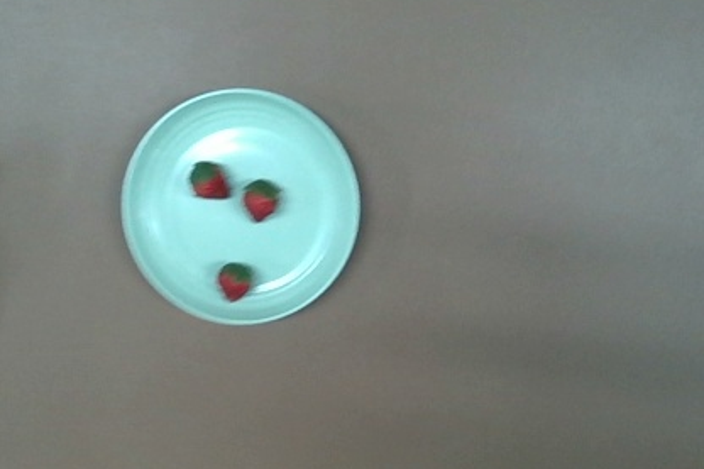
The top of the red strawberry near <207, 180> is 3.1 centimeters above the table.
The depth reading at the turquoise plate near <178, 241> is 57.9 centimeters.
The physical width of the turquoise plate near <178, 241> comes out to 20.1 centimeters.
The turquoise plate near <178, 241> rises 2.1 centimeters from the table.
